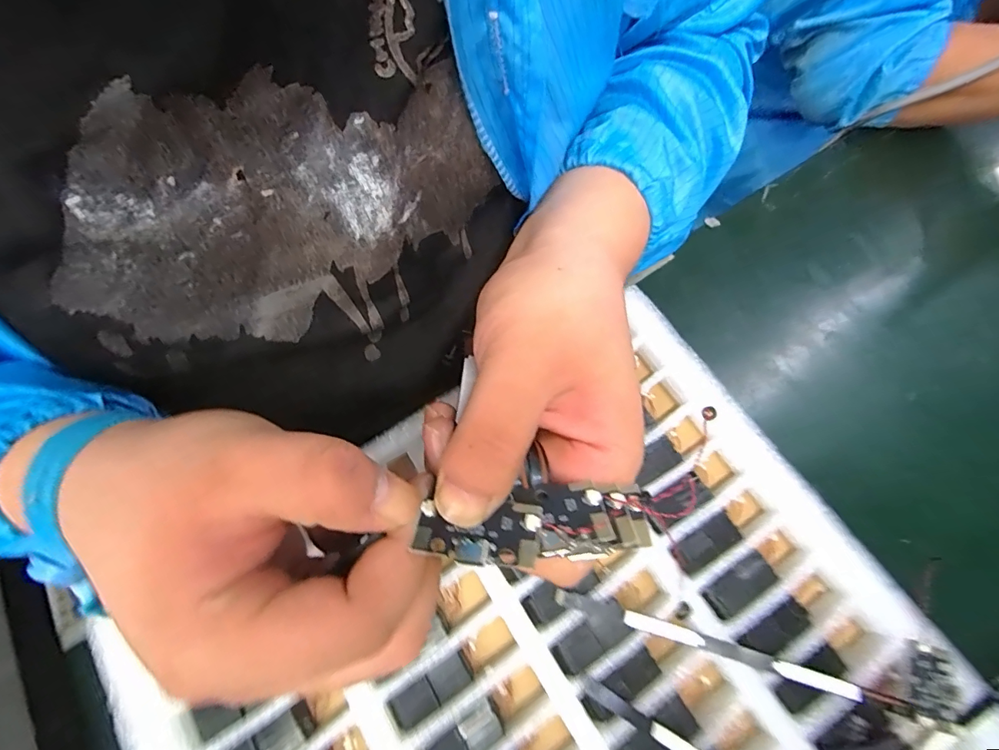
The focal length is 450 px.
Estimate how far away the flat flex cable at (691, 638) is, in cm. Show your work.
Edge pixels: (555, 599), (863, 692)
Physical span: about 15.7 cm
Apparent span = sqrt((863 - 555)^2 + (692 - 599)^2) = 322 px
Distance from the camera = focal length * physical span / apparent span = 450 * 15.7 / 322 = 21.9 cm
